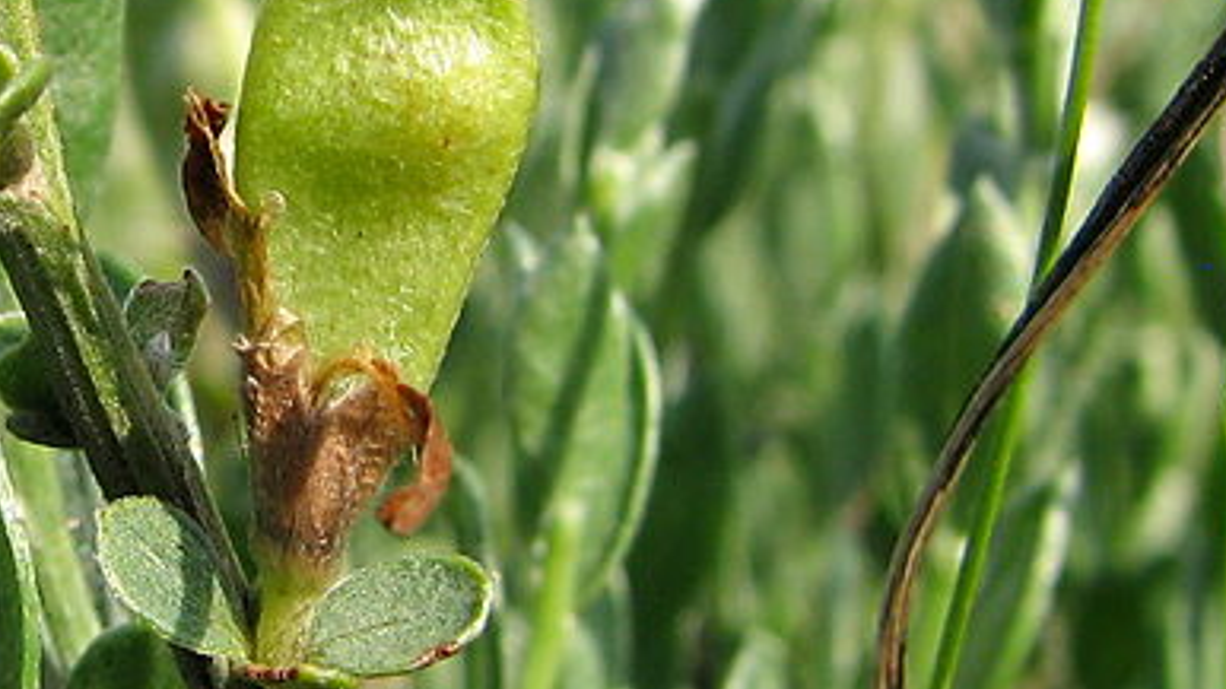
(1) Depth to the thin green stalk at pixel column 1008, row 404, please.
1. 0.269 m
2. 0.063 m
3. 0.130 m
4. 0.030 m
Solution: 3.
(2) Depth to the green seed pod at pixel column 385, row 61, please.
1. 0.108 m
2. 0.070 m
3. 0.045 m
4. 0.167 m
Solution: 1.
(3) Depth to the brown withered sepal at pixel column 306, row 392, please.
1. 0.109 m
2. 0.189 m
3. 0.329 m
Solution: 1.
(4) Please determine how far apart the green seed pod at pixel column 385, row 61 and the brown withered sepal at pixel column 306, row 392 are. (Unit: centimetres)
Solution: 1.0 cm
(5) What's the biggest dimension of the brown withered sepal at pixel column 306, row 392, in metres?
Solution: 0.014 m
